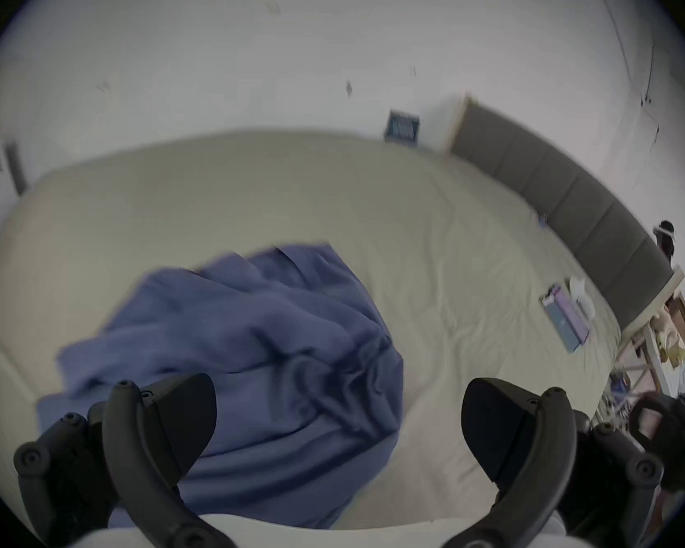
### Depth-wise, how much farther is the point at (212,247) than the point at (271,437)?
Around 13.8 cm, I think.

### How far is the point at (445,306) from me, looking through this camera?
31.5 cm or so.

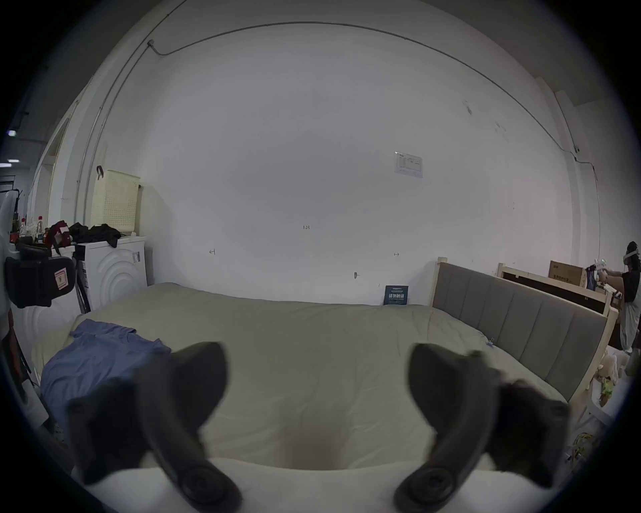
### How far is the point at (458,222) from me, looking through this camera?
119.4 cm or so.

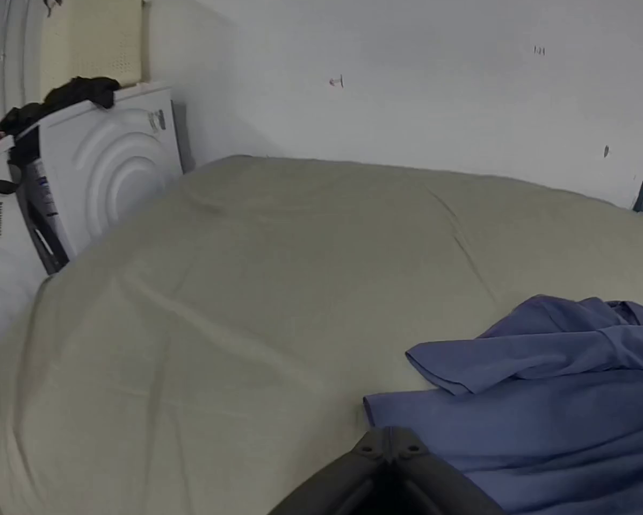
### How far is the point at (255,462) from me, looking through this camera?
21.3 cm or so.

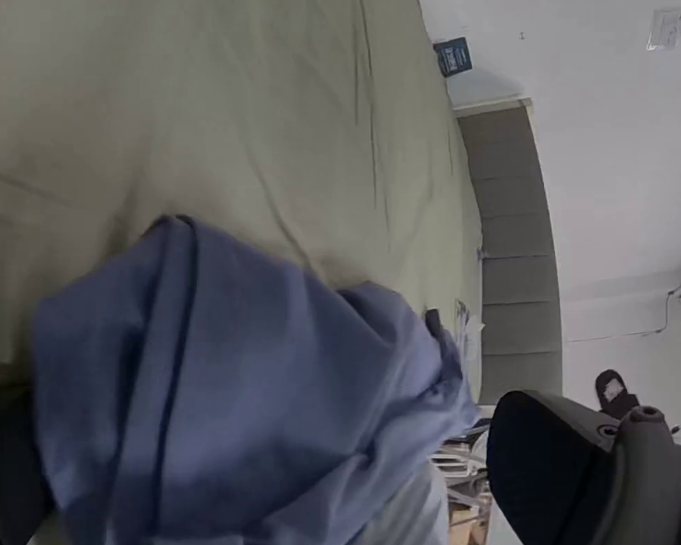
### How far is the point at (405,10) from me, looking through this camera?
63.7 cm or so.

